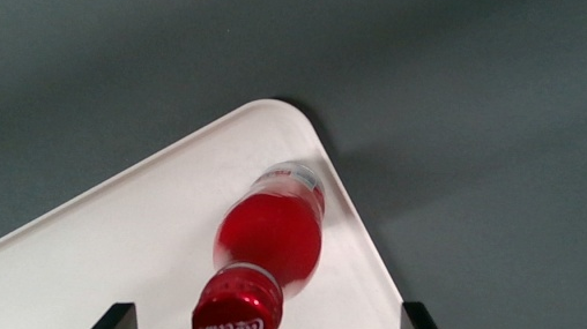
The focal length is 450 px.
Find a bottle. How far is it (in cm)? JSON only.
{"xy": [269, 233], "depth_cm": 19.0}
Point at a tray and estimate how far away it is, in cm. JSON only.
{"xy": [13, 305], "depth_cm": 33.7}
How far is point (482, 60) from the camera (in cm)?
30.1
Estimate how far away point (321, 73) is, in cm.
30.7
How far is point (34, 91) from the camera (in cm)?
31.7
